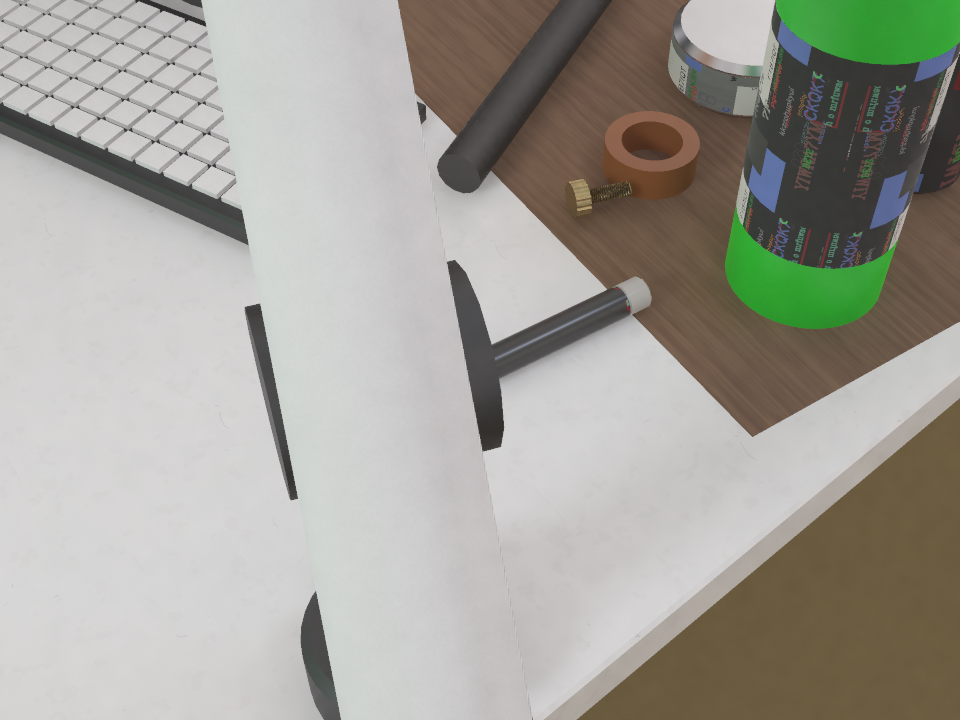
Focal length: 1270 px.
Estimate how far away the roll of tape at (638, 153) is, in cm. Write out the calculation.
True span ~ 4.8 cm
Edge pixels: (604, 148), (696, 162)
Span in the image = sqrt((696 - 604)**2 + (162 - 148)**2) = 93 px
Depth = focal length * true span / span in the image = 1270 * 4.8 / 93 = 65.5 cm
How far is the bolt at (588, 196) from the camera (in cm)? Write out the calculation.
True span ~ 3.4 cm
Edge pixels: (566, 201), (630, 188)
Span in the image = sqrt((630 - 566)**2 + (201 - 188)**2) = 65 px
Depth = focal length * true span / span in the image = 1270 * 3.4 / 65 = 66.4 cm
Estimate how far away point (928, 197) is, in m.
0.661
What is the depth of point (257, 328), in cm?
33.3
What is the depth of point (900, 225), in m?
0.572
